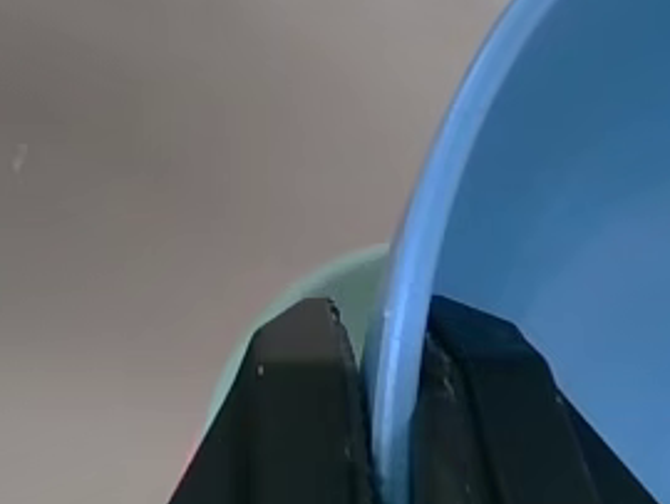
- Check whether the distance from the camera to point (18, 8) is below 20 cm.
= no
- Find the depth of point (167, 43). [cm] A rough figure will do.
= 29
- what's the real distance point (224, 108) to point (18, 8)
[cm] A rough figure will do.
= 7
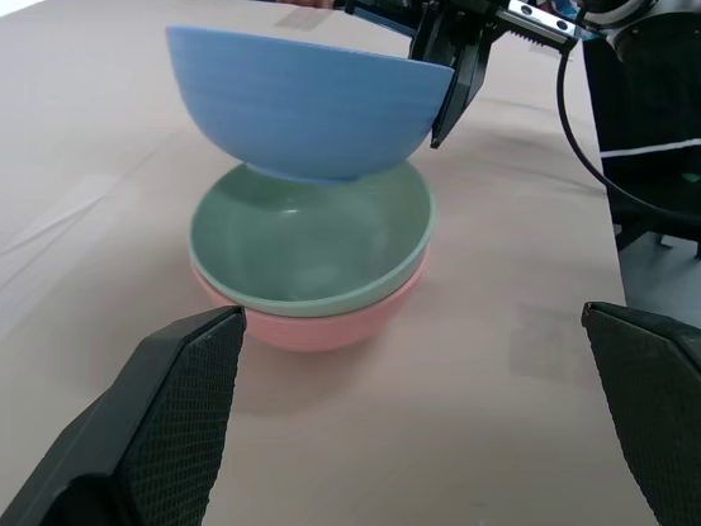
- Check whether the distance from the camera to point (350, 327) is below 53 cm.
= yes
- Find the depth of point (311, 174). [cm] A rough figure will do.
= 23
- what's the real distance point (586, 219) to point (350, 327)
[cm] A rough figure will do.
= 24
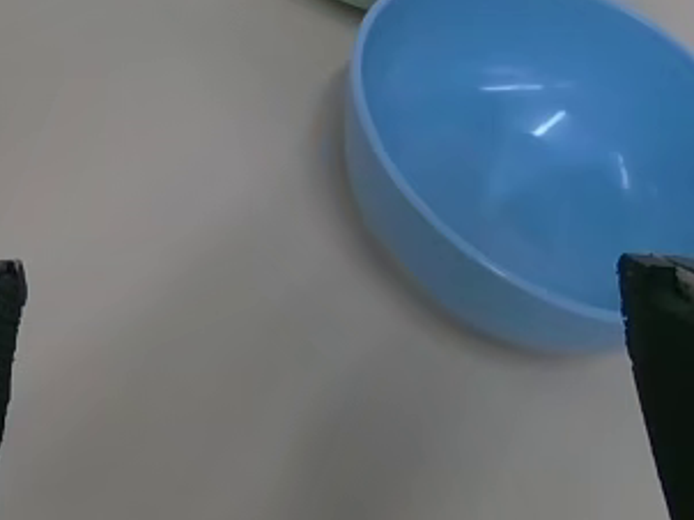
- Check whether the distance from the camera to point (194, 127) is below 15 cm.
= no
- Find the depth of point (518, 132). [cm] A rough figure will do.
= 31
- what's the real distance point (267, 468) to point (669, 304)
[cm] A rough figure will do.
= 15
